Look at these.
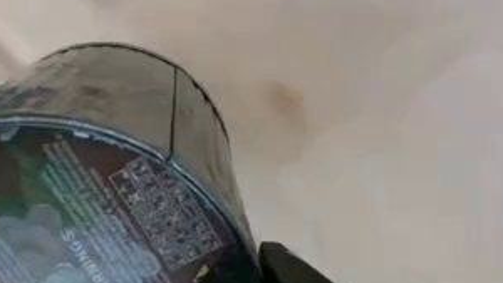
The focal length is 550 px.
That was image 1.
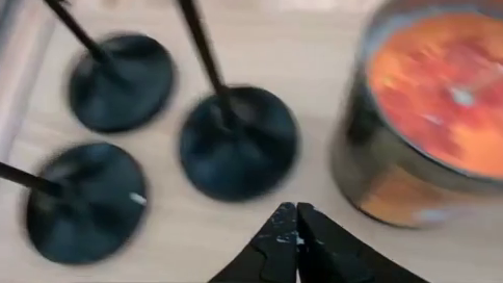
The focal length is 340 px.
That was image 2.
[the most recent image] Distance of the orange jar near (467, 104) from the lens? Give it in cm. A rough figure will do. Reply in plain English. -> The depth at the orange jar near (467, 104) is 11 cm.
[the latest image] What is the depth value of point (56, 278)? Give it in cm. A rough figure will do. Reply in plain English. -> Looking through the camera, point (56, 278) is about 17 cm away.
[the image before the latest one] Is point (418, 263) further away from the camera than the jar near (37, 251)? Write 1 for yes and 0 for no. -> 1
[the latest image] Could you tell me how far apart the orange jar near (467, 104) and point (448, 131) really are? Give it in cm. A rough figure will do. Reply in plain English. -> The Euclidean distance from the orange jar near (467, 104) to point (448, 131) measures 1 cm.
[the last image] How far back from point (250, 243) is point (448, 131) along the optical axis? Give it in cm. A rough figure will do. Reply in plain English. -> Along the optical axis, point (448, 131) is offset behind point (250, 243) by 3 cm.
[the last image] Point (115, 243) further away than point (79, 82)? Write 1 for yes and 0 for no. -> 0
